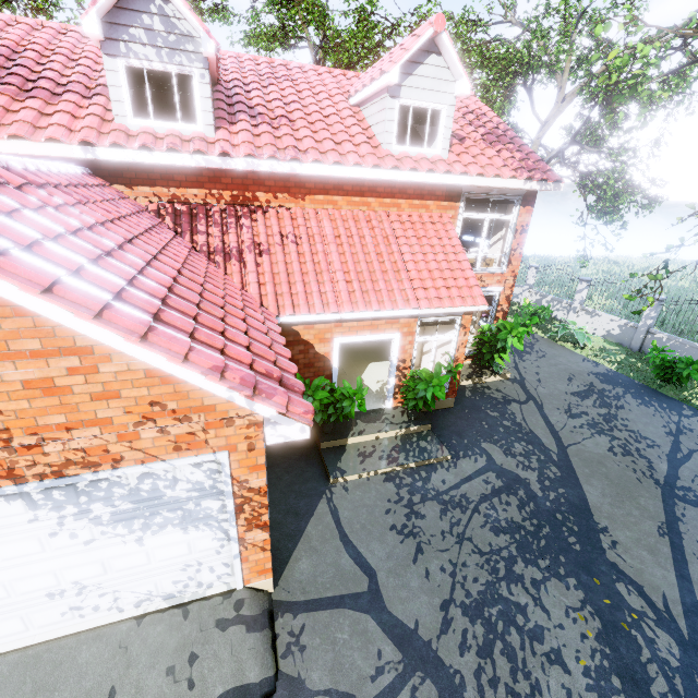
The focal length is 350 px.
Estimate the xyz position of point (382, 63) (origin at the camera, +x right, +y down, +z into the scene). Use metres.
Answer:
(0.88, -7.52, 9.20)

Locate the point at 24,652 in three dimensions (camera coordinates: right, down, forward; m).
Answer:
(-4.06, 3.80, 4.36)

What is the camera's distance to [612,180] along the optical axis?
11594 millimetres

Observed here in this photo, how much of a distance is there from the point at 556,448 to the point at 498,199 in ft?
24.2

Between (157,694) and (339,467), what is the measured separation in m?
4.46

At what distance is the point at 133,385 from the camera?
3.53m

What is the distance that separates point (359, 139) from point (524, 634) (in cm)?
1066

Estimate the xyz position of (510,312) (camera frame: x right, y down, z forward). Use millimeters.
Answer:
(9245, -2086, 19922)

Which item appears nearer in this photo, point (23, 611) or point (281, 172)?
point (23, 611)

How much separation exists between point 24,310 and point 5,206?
4.17ft

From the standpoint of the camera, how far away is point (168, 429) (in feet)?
12.6

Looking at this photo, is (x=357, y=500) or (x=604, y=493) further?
(x=604, y=493)

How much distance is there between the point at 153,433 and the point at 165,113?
557 inches

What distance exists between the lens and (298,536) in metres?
6.40

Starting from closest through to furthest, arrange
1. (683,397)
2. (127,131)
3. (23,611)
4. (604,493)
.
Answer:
(23,611) → (127,131) → (604,493) → (683,397)

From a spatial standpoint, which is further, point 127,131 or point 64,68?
point 64,68

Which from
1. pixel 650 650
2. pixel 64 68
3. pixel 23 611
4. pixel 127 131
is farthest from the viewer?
pixel 64 68

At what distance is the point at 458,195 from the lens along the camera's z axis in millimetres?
10164

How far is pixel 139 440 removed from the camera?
12.4ft

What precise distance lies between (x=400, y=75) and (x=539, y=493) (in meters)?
10.2

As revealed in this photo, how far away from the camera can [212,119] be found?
25.1ft

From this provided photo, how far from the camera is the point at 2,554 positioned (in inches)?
155

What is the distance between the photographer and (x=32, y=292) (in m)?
2.70
